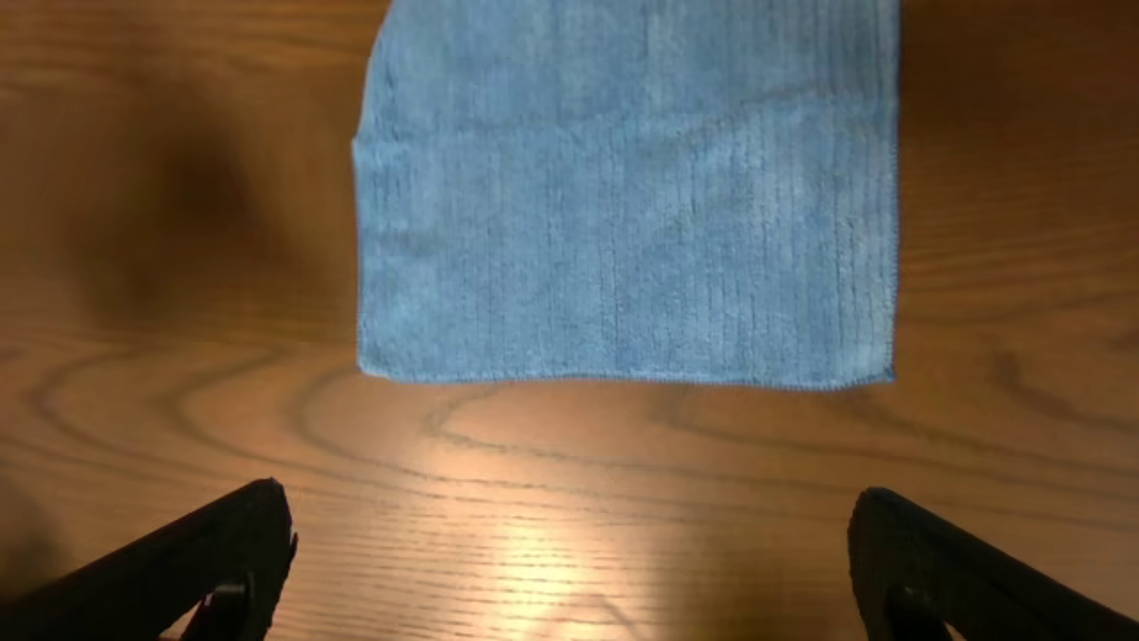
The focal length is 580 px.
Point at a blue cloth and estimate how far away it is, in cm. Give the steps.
Position in the image: (627, 152)
Edges: (358, 194), (896, 194)
Size in the image = 896 - 358 = 538 px
Physical size ~ 30.4 cm
Distance = focal length * physical size / size in the image = 580 * 30.4 / 538 = 32.8 cm
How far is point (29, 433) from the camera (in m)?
0.411
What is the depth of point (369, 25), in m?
0.351
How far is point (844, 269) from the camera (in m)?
0.302
